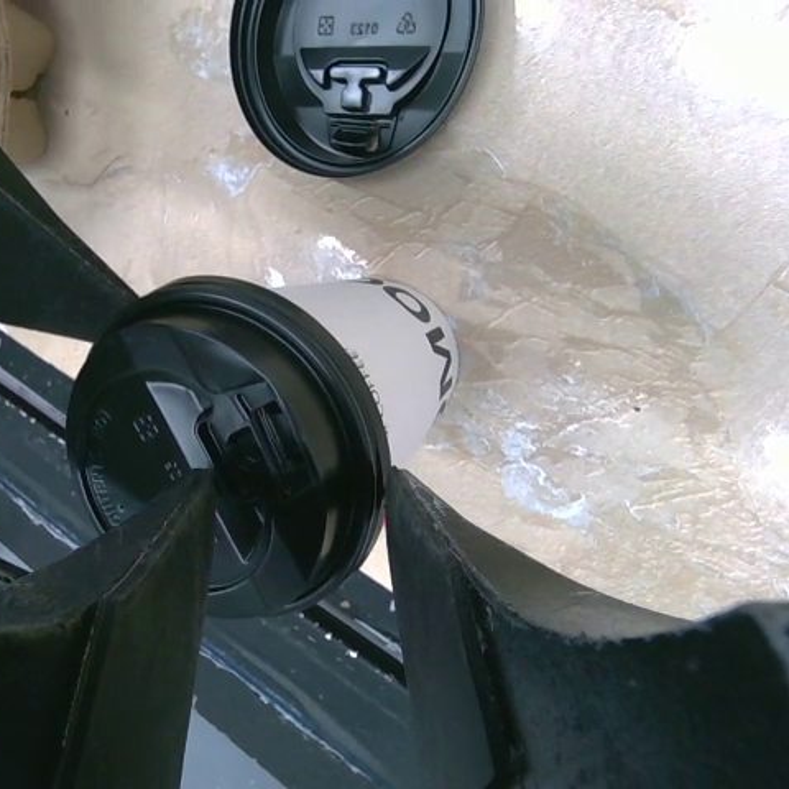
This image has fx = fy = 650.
Input: Tell me the along-axis distance from the gripper's tips to the black lid seen at (347, 83). [millimetres] No need to be exact.
Output: 149
Input: In which direction and by how much should the end effector translate sideways to align with the black lid seen at (347, 83), in millimetres? No need to be exact. Use signs: + is right.
Output: 16
